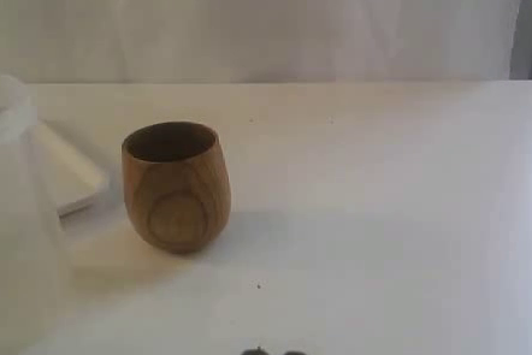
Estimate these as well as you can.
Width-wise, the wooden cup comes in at 79 millimetres.
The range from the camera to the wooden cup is 419 millimetres.
